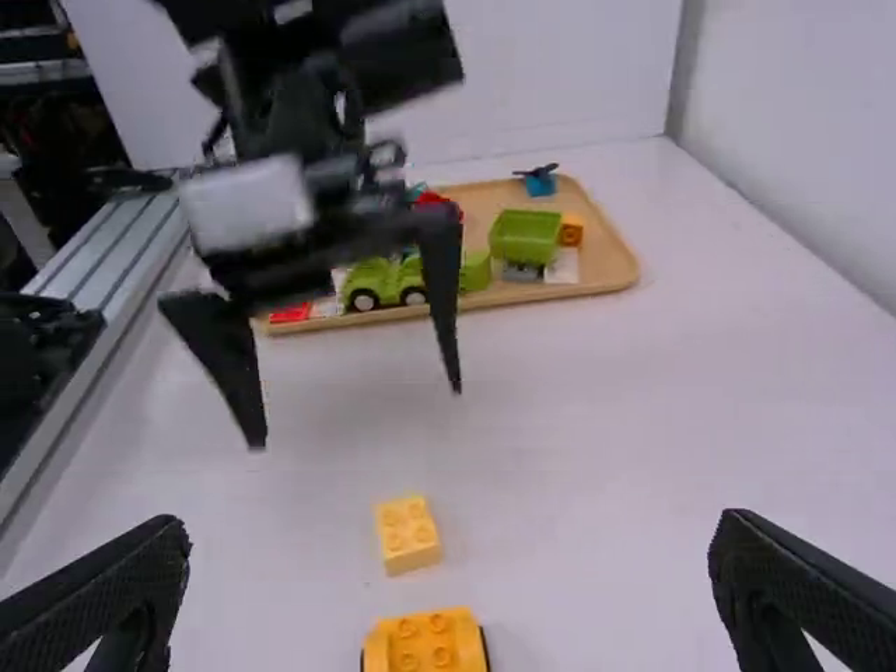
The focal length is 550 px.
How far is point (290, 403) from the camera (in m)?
0.435
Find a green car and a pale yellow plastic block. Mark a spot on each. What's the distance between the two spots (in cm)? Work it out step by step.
Green car: pixel (378, 283), depth ≈ 50.8 cm
Pale yellow plastic block: pixel (406, 525), depth ≈ 31.8 cm
Difference across the image ≈ 16.6 cm
Depth difference = 50.8 - 31.8 = 19.0 cm
Distance = √(difference across the image² + depth difference²) = √(16.6² + 19.0²) = 25.2 cm
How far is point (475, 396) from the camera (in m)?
0.423
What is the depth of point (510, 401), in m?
0.417
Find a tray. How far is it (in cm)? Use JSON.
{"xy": [608, 265], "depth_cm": 54.7}
